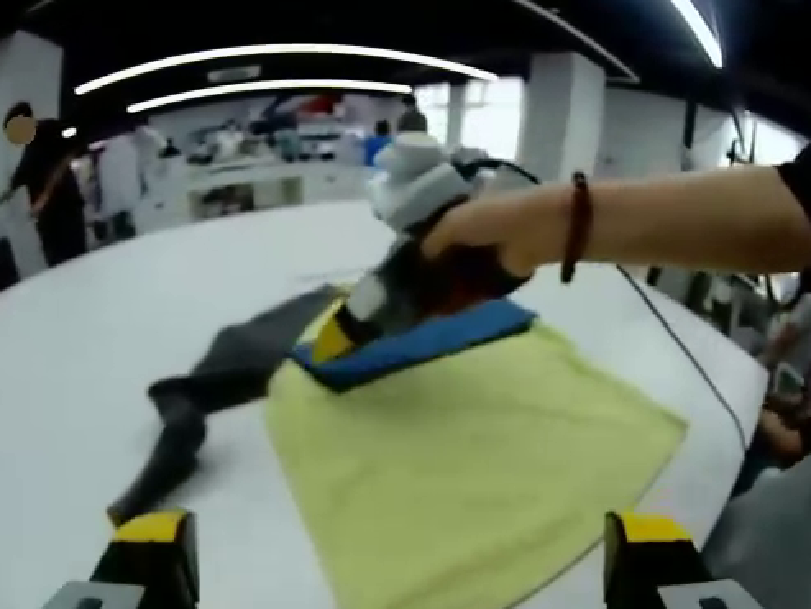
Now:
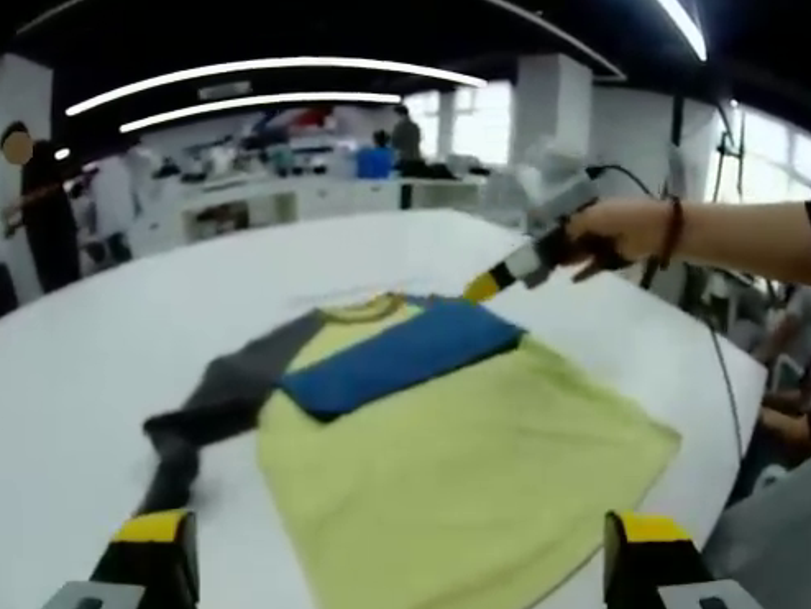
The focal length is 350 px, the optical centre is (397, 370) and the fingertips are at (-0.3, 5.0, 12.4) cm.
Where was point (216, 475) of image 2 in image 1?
[223, 442]
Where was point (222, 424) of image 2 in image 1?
[231, 391]
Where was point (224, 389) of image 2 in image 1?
[233, 358]
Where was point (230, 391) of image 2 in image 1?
[239, 360]
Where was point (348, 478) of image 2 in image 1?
[361, 449]
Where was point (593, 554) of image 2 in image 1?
[600, 541]
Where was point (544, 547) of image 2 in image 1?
[556, 526]
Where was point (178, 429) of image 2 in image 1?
[185, 392]
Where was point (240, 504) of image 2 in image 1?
[248, 473]
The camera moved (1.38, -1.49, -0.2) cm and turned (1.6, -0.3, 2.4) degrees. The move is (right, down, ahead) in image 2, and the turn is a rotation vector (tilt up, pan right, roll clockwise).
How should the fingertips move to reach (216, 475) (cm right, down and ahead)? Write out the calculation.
In image 1: (223, 442)
Lens distortion: too large to triangulate
Depth ~ 25.2 cm
Right of the camera ~ -15.0 cm
Down from the camera ~ 8.7 cm
From the fingertips = (right, down, depth) - fingertips = (-15.0, 8.7, 25.2) - (-0.3, 5.0, 12.4) = (-14.7, 3.7, 12.8) cm
Is that point where the fingertips would close? no
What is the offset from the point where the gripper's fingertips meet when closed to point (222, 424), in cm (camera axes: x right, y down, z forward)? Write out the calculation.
In image 1: (231, 391)
Lens distortion: too large to triangulate
Depth ~ 28.2 cm
Right of the camera ~ -15.6 cm
Down from the camera ~ 4.8 cm
From the fingertips = (right, down, depth) - fingertips = (-15.6, 4.8, 28.2) - (-0.3, 5.0, 12.4) = (-15.3, -0.2, 15.8) cm
Is that point where the fingertips would close? no
